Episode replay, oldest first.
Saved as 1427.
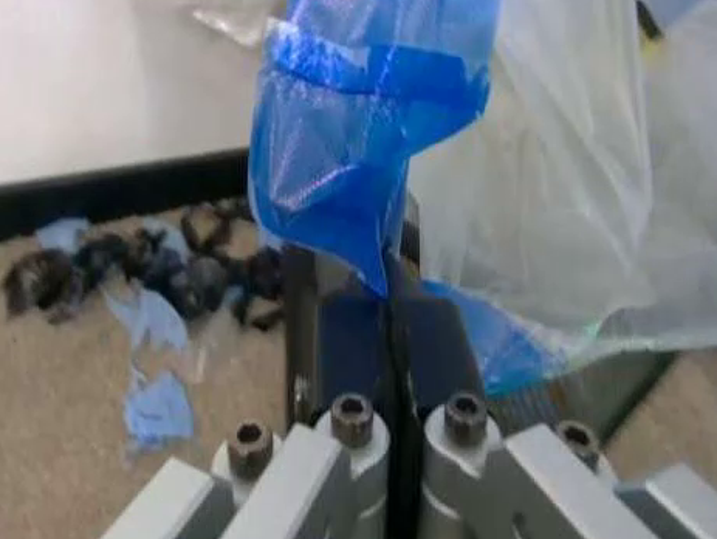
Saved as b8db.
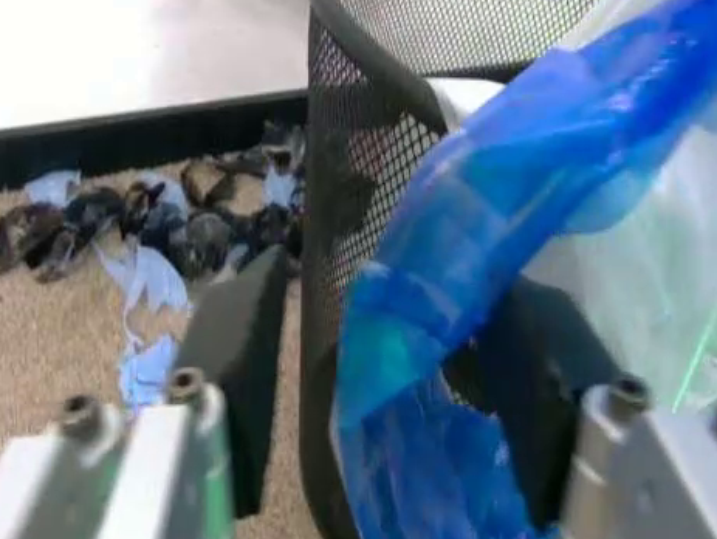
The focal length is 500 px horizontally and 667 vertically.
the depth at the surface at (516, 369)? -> about 10.4 centimetres
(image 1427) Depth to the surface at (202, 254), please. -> about 54.8 centimetres
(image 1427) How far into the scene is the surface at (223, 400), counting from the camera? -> about 44.9 centimetres
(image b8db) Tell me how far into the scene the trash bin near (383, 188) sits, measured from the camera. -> about 17.7 centimetres
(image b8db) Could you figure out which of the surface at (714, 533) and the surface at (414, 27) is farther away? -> the surface at (414, 27)
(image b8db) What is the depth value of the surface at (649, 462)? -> about 7.4 centimetres
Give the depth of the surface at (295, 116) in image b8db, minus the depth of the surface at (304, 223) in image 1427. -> 46.7 centimetres
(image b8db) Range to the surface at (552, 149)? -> about 9.4 centimetres
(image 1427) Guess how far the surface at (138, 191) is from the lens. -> about 55.4 centimetres
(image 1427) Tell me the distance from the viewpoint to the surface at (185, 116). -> about 54.6 centimetres
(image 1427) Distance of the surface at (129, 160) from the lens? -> about 54.0 centimetres
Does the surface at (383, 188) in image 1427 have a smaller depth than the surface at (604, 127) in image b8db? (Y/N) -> N
